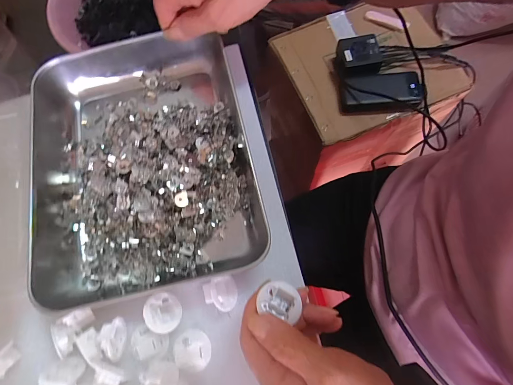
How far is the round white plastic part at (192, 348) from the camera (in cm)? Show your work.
Edges: (192, 328), (192, 372)
Physical span ≈ 3.6 cm
Span in pixels = 372 - 328 = 44 px
Focal length ≈ 310 px
Depth = focal length × physical span / span in pixels = 310 × 3.6 / 44 = 25.4 cm
